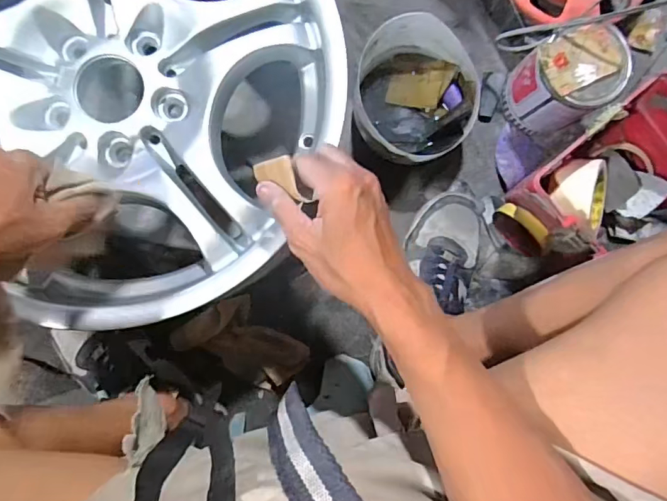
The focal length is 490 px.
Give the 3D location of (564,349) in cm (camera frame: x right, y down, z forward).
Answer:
(15.8, 6.7, 33.3)

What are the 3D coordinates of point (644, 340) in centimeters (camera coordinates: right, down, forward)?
(18.8, 5.4, 29.4)

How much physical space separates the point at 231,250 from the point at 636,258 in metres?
0.337

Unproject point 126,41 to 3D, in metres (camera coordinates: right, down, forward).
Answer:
(-0.207, -0.208, 0.487)

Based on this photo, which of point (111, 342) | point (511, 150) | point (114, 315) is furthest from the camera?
point (511, 150)

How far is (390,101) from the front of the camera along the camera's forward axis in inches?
24.79

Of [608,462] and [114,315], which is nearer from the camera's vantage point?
[608,462]

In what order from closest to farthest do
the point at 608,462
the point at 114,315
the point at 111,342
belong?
the point at 608,462 → the point at 114,315 → the point at 111,342

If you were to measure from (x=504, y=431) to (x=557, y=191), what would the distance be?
0.365 metres

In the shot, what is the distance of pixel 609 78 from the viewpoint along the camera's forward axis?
54.1 cm

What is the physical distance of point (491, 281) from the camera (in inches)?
26.56

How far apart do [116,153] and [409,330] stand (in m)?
0.357

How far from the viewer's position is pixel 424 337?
0.318 metres

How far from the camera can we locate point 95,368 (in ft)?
1.966

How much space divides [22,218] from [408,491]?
12.66 inches

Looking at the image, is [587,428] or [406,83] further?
[406,83]

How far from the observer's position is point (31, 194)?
0.343 m

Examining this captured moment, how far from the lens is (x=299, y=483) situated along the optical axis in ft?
1.022

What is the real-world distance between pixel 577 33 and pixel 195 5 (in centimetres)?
41.0

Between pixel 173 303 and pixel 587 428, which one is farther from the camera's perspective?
pixel 173 303

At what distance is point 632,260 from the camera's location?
1.099ft

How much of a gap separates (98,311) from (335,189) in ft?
0.835

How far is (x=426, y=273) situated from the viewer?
597 mm
